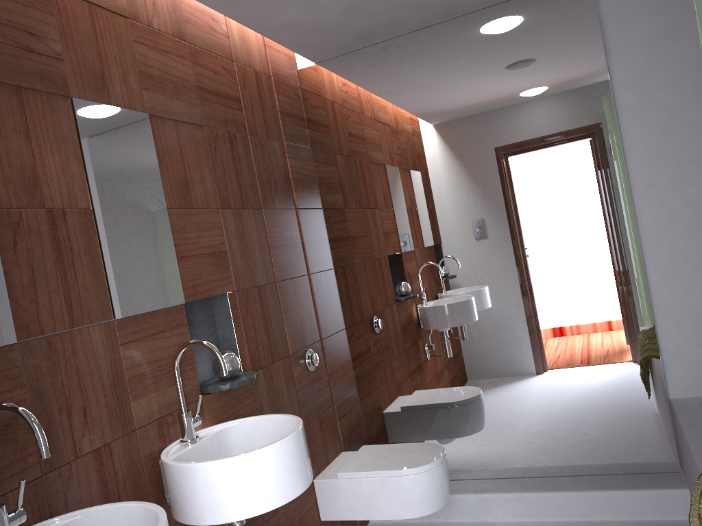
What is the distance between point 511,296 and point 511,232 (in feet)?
0.98

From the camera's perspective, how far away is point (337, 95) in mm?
3071

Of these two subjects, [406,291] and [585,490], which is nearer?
[585,490]

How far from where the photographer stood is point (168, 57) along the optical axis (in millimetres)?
2159

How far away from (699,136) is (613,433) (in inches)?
52.5

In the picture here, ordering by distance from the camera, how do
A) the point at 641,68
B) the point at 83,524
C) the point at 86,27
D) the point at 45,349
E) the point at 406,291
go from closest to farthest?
the point at 83,524, the point at 45,349, the point at 86,27, the point at 641,68, the point at 406,291

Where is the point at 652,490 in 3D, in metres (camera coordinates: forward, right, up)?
(2.54, 1.26, -0.95)

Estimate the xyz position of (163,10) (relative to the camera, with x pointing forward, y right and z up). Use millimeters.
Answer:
(2177, -671, 905)

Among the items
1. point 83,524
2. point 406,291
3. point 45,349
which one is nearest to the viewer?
point 83,524

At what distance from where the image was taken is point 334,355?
2.98 meters

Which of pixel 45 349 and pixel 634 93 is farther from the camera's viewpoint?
pixel 634 93

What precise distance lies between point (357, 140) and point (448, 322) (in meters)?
1.01

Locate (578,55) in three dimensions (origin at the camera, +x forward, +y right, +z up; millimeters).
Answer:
(2646, 992, 903)

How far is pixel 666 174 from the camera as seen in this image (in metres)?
2.58

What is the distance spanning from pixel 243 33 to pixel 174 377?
1605 millimetres

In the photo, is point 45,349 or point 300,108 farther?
point 300,108

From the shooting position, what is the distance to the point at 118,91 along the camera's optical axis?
189 centimetres

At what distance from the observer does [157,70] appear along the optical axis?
2.09 metres

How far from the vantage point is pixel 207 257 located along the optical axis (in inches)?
85.4

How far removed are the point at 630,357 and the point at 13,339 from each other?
2.39 metres

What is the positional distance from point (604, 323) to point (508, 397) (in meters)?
0.56

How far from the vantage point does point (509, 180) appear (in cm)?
280

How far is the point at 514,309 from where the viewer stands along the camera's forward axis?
9.31ft
